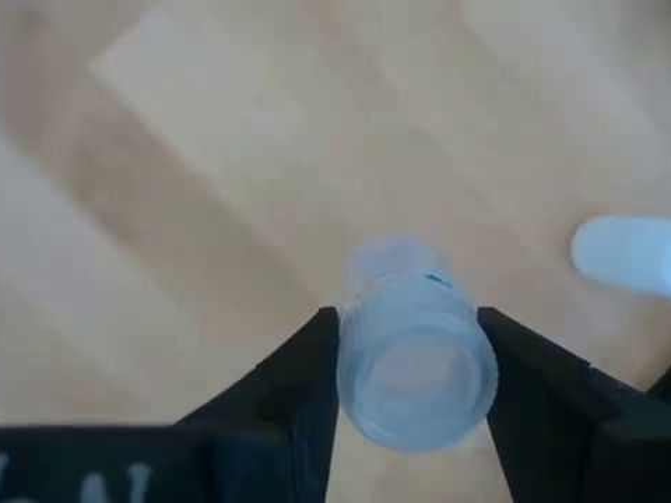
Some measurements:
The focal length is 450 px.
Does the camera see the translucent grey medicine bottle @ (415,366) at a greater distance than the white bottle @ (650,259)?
Nope.
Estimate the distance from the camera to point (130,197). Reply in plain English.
As far as I can tell, point (130,197) is 207mm from the camera.
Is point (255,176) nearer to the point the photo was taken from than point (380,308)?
Nope.
